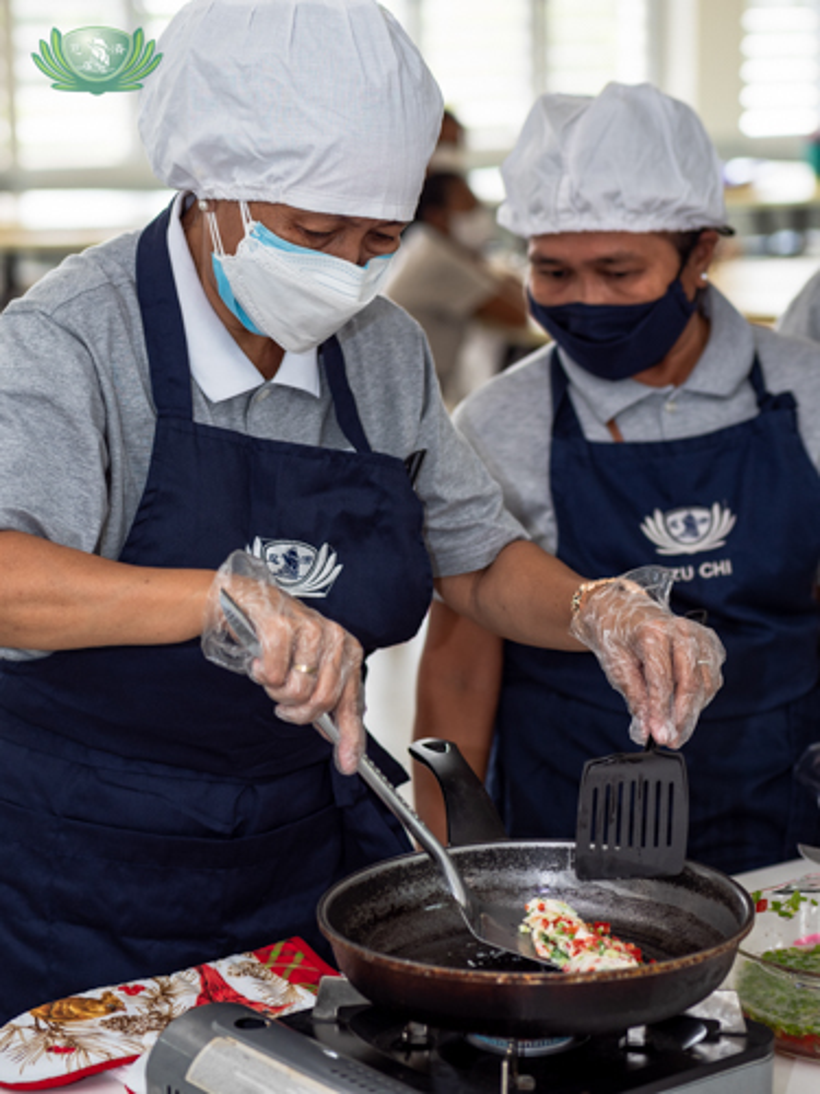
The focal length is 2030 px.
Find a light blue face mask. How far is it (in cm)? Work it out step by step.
Pixel: (291, 285)
Edges: (213, 265), (366, 305)
Apparent span = √((366 − 213)² + (305 − 265)²) = 158 px
True span ≈ 12.5 cm
Distance = focal length × true span / apparent span = 2030 × 12.5 / 158 = 160.6 cm
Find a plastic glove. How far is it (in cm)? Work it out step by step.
Pixel: (289, 653)
Edges: (217, 572), (364, 751)
Apparent span = √((364 − 217)² + (751 − 572)²) = 232 px
True span ≈ 15.9 cm
Distance = focal length × true span / apparent span = 2030 × 15.9 / 232 = 139.1 cm
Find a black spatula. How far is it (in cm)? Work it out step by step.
Pixel: (633, 815)
Edges: (608, 876), (657, 747)
Apparent span = √((657 − 608)² + (876 − 747)²) = 138 px
True span ≈ 10.0 cm
Distance = focal length × true span / apparent span = 2030 × 10.0 / 138 = 147.1 cm
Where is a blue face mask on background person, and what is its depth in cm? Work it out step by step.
Pixel: (617, 331)
Edges: (552, 335), (687, 322)
Apparent span = √((687 − 552)² + (335 − 322)²) = 136 px
True span ≈ 13.9 cm
Distance = focal length × true span / apparent span = 2030 × 13.9 / 136 = 207.5 cm
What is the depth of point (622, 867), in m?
1.468
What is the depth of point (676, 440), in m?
2.097
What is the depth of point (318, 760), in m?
1.722
